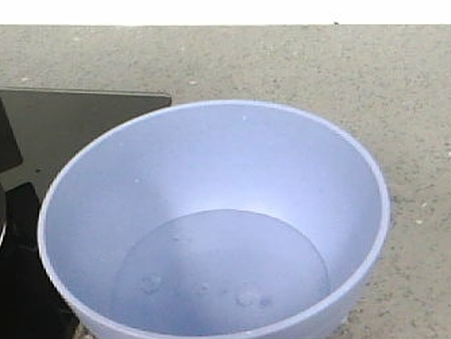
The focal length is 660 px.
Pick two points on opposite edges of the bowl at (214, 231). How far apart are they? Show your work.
Actual span ≈ 13.8 cm
Edges: (38, 240), (384, 240)
Span in pixels = 384 − 38 = 346 px
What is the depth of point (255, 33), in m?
0.507
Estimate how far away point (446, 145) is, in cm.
39.2
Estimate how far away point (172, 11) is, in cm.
53.0
